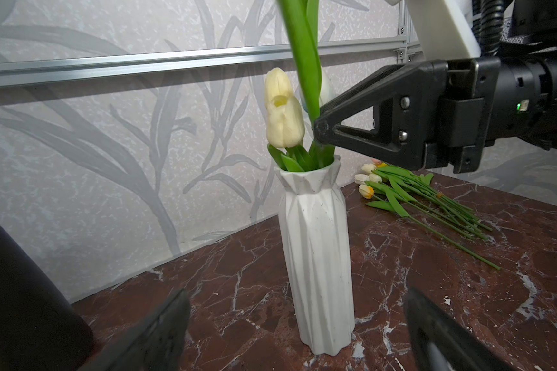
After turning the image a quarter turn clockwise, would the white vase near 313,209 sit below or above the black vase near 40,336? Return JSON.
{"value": "below"}
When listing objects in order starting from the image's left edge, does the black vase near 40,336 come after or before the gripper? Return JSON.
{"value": "before"}
